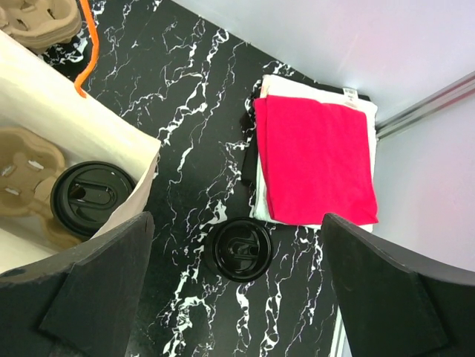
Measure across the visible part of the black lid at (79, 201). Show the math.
Physical span ≈ 7.9 cm
Opposite edges: (61, 222), (113, 165)
Span in pixels = √((113 - 61)² + (222 - 165)²) = 77 px
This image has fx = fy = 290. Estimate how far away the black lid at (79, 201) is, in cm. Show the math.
Depth = focal length × physical span / span in pixels = 290 × 7.9 / 77 = 29.8 cm
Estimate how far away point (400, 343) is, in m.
0.078
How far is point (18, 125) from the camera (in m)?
0.371
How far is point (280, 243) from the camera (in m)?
0.506
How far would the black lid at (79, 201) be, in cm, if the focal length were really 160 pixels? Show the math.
Depth = focal length × physical span / span in pixels = 160 × 7.9 / 77 = 16.4 cm
